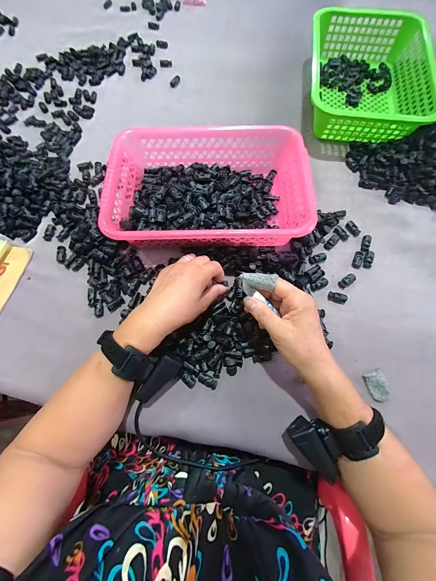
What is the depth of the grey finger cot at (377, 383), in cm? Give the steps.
Endpoints: (370, 371), (384, 402)
True size ≈ 4.8 cm
Size in the image = sqrt((384 - 370)^2 + (402 - 371)^2) = 34 px
Focal length ≈ 260 px
Depth = focal length * true size / size in the image = 260 * 4.8 / 34 = 36.7 cm
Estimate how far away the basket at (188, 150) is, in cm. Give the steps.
Endpoints: (99, 198), (316, 198)
True size ≈ 36.0 cm
Size in the image = 316 - 99 = 217 px
Depth = focal length * true size / size in the image = 260 * 36.0 / 217 = 43.1 cm
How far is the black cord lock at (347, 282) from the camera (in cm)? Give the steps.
Endpoints: (339, 287), (355, 275)
True size ≈ 3.2 cm
Size in the image = sqrt((355 - 339)^2 + (287 - 275)^2) = 20 px
Depth = focal length * true size / size in the image = 260 * 3.2 / 20 = 41.6 cm
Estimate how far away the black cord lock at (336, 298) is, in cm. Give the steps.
Endpoints: (327, 295), (347, 300)
True size ≈ 3.3 cm
Size in the image = sqrt((347 - 327)^2 + (300 - 295)^2) = 21 px
Depth = focal length * true size / size in the image = 260 * 3.3 / 21 = 40.9 cm
